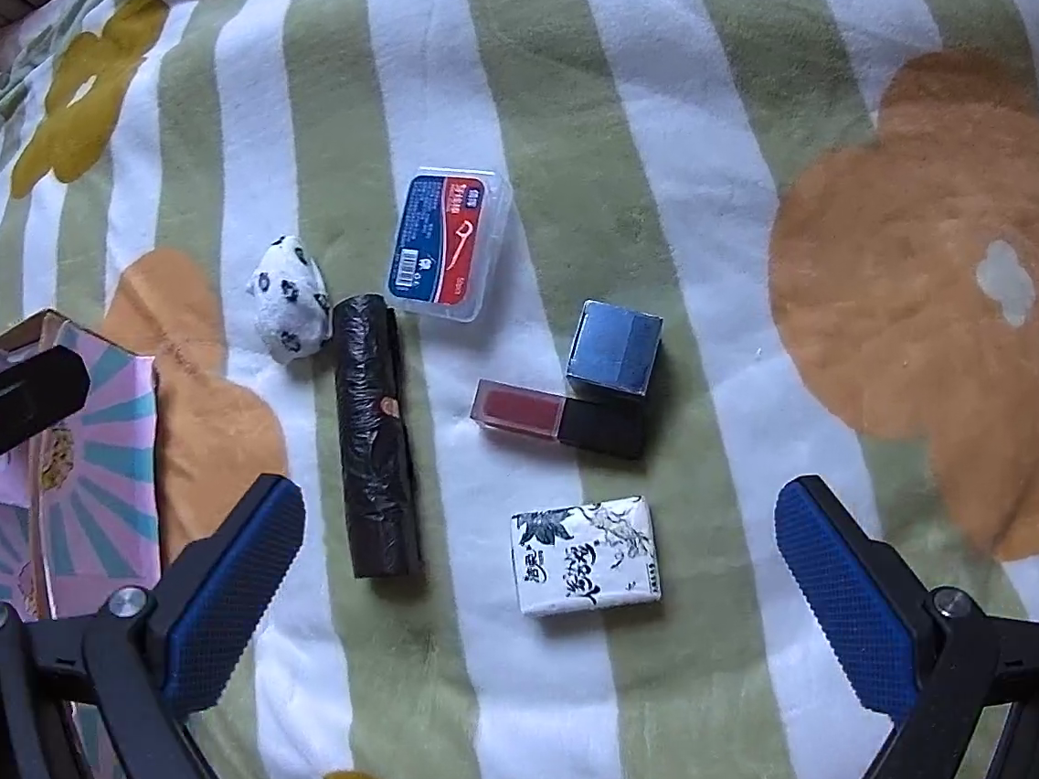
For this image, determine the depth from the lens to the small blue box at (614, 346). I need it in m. approx. 0.251 metres
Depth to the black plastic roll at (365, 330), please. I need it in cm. approx. 28.4 centimetres
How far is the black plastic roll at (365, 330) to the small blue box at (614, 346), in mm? approx. 130 millimetres
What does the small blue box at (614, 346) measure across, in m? approx. 0.037 metres
